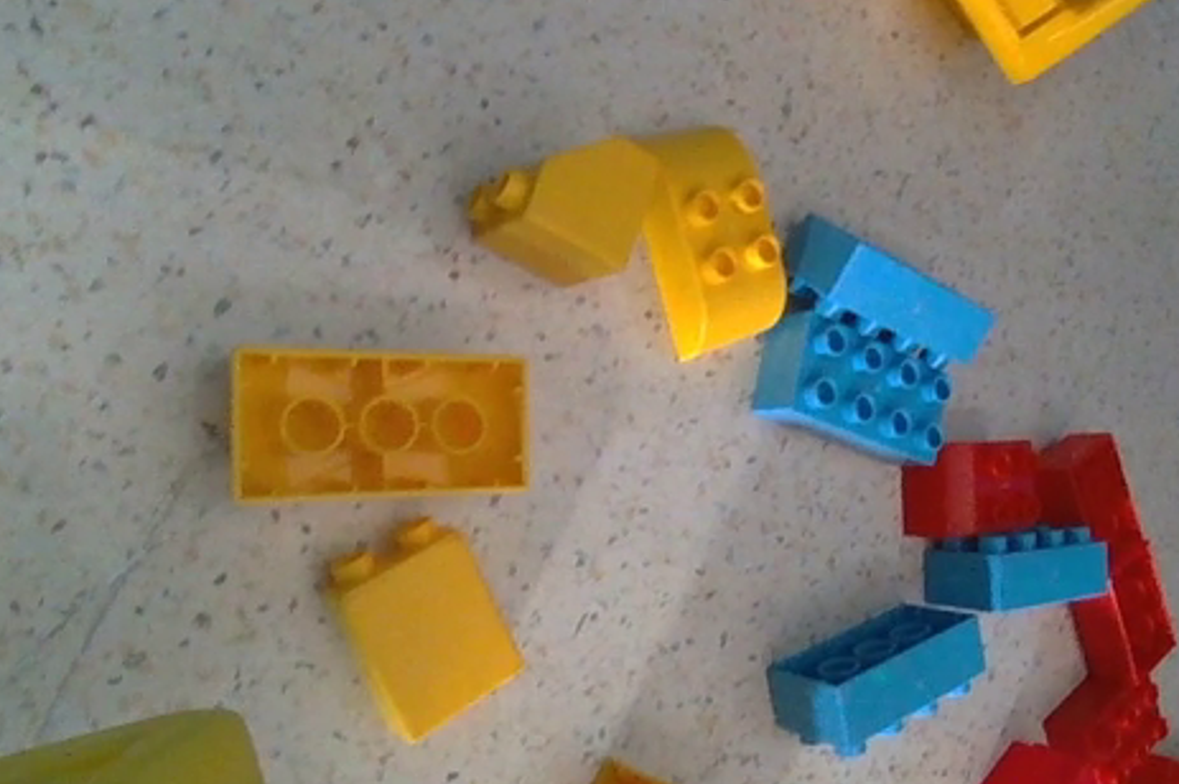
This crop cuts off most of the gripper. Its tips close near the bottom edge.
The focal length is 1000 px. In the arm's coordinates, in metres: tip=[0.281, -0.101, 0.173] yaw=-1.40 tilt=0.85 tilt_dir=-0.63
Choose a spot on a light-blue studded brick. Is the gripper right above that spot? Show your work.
Light-blue studded brick: at (854, 281)
Where the gripper would land: (290, 604)
Error right in the picture ≈ 0.143 m
Error up in the picture ≈ 0.087 m
Picture right, in the arm's axes = (cos(yaw), sin(yaw)) = (cos(-1.40), sin(-1.40)) = (0.170, -0.985)
Picture up, in the arm's axes = (-sin(yaw), cos(yaw)) = (0.985, 0.170)
Move = error right × picture right + error up × picture up = 0.143 × (0.170, -0.985) + 0.087 × (0.985, 0.170) = (0.110, -0.126) m
New position = tip + move = (0.281, -0.101) + (0.110, -0.126) = (0.391, -0.227) m
Length of the move = √(0.110² + (-0.126)²) = 0.167 m
Lined up (within 0.02 m)? 0.167 ≥ 0.02, so no
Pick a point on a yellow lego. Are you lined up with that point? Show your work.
Yellow lego: at (431, 637)
Where the gripper would land: (290, 604)
Error right in the picture ≈ 0.026 m
Error up in the picture ≈ -0.008 m
Picture right, in the arm's axes = (cos(yaw), sin(yaw)) = (cos(-1.40), sin(-1.40)) = (0.170, -0.985)
Picture up, in the arm's axes = (-sin(yaw), cos(yaw)) = (0.985, 0.170)
Move = error right × picture right + error up × picture up = 0.026 × (0.170, -0.985) + (-0.008) × (0.985, 0.170) = (-0.003, -0.027) m
New position = tip + move = (0.281, -0.101) + (-0.003, -0.027) = (0.278, -0.128) m
Length of the move = √((-0.003)² + (-0.027)²) = 0.027 m
Lined up (within 0.02 m)? 0.027 ≥ 0.02, so no
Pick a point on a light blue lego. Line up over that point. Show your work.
Light blue lego: at (844, 691)
Where the gripper would land: (290, 604)
Error right in the picture ≈ 0.140 m
Error up in the picture ≈ -0.030 m
Picture right, in the arm's axes = (cos(yaw), sin(yaw)) = (cos(-1.40), sin(-1.40)) = (0.170, -0.985)
Picture up, in the arm's axes = (-sin(yaw), cos(yaw)) = (0.985, 0.170)
Move = error right × picture right + error up × picture up = 0.140 × (0.170, -0.985) + (-0.030) × (0.985, 0.170) = (-0.006, -0.143) m
New position = tip + move = (0.281, -0.101) + (-0.006, -0.143) = (0.275, -0.244) m
Length of the move = √((-0.006)² + (-0.143)²) = 0.143 m
Lined up before the move (within 0.02 m)? 0.143 ≥ 0.02, so no
